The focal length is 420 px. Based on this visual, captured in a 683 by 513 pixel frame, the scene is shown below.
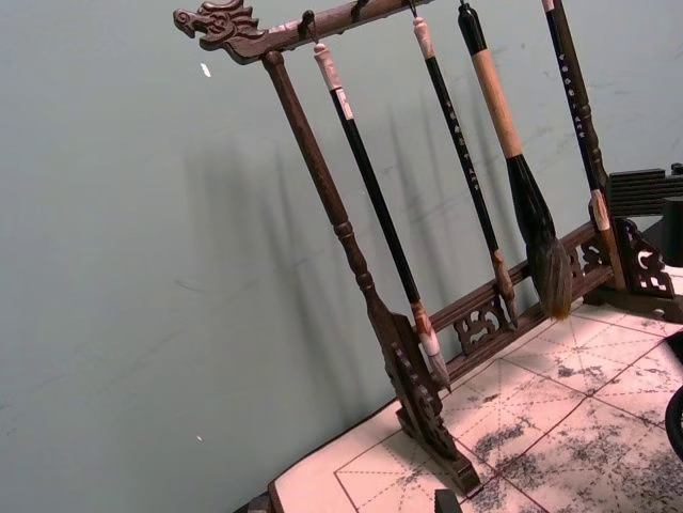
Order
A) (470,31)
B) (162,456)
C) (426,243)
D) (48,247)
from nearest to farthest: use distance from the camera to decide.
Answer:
1. (470,31)
2. (48,247)
3. (162,456)
4. (426,243)

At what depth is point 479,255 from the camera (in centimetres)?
44.3

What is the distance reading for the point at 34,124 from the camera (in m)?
0.305

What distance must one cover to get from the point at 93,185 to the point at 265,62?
0.176m

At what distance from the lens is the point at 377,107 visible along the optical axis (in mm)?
392

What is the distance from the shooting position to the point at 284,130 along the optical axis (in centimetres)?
36.7

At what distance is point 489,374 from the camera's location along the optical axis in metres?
0.342

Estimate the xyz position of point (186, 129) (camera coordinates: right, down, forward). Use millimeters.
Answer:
(-128, -98, 340)

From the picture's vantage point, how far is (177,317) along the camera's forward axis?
35.4 cm

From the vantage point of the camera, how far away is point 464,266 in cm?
43.8

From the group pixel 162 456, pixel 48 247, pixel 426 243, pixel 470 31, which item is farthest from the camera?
pixel 426 243

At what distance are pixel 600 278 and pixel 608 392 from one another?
9.6 centimetres

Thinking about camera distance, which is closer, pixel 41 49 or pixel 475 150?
pixel 41 49

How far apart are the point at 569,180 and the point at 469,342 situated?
0.901 feet

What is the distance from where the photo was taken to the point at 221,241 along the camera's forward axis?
35.9cm

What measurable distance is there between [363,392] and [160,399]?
0.608 feet

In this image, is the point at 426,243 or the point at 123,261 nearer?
the point at 123,261

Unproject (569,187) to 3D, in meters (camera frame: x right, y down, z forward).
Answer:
(0.257, -0.071, 0.474)

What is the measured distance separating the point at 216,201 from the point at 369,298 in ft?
0.543

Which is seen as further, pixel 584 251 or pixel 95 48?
pixel 584 251

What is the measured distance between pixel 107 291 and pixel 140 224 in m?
0.059

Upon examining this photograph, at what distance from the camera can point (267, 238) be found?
37.2 centimetres

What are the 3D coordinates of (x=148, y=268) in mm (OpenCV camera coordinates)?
(-159, 15, 342)
